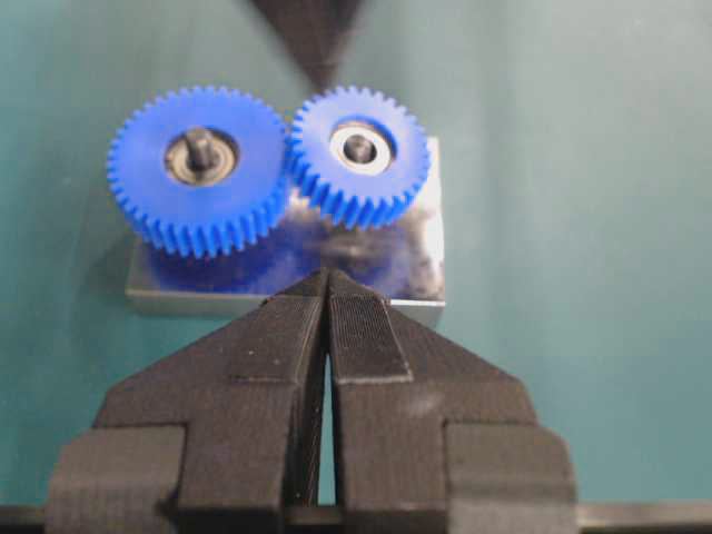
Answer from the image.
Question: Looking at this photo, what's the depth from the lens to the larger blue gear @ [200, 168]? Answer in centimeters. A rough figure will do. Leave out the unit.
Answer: 27

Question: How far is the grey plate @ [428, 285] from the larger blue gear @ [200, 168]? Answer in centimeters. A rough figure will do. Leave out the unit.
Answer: 10

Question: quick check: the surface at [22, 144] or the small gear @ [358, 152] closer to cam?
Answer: small gear @ [358, 152]

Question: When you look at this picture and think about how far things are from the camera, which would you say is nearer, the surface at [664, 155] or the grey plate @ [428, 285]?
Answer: grey plate @ [428, 285]

